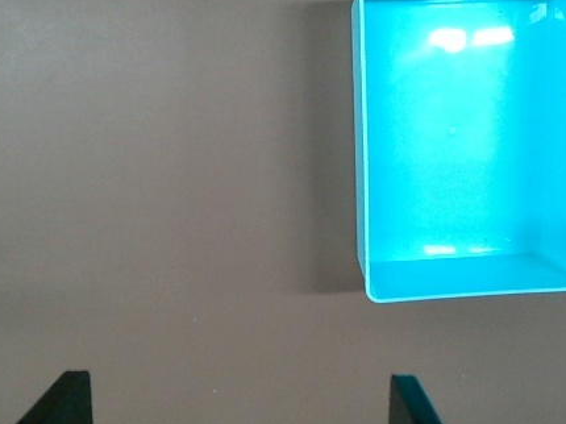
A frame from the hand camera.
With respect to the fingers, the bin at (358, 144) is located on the right.
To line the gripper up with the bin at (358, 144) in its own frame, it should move 0.100 m right and 0.074 m up.
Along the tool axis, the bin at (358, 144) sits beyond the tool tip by 0.397 m.
